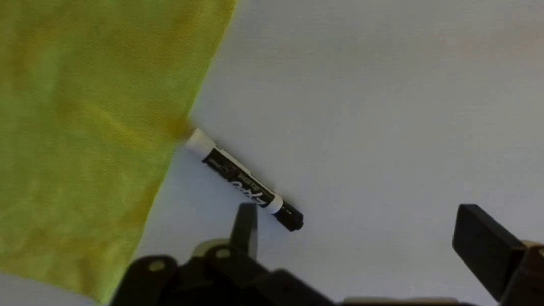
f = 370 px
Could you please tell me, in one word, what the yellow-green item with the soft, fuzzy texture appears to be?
Cloth
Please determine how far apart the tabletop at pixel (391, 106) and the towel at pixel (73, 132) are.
Measured in 3D, the distance from the tabletop at pixel (391, 106) to the towel at pixel (73, 132) is 23.8 cm.
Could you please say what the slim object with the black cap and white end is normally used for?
Writing on whiteboards
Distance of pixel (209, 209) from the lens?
The range from the camera to pixel (209, 209) is 31.6 cm.
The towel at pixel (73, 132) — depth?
From where the picture was taken, the towel at pixel (73, 132) is about 27.8 cm away.
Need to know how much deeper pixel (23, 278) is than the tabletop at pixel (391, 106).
In this image, pixel (23, 278) is behind the tabletop at pixel (391, 106) by roughly 5.5 cm.
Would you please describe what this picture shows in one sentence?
A dry-erase marker with a black cap lies on a pale surface beside a yellow-green cloth, with dark gripper parts visible along the bottom and right edges.
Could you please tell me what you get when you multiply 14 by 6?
Eighty-four
